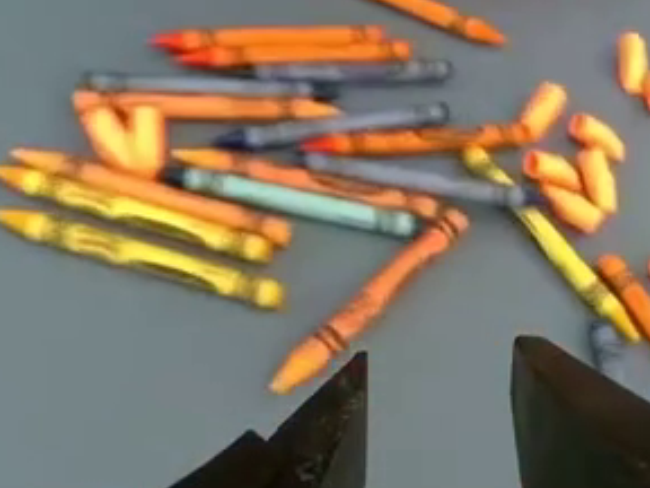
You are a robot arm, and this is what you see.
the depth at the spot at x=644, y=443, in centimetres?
7.1
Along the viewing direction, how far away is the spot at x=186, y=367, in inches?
8.6
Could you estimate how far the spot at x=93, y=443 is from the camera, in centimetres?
20.4
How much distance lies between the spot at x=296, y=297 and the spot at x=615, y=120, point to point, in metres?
0.165
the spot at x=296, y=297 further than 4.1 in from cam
yes
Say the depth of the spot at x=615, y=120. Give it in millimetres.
307
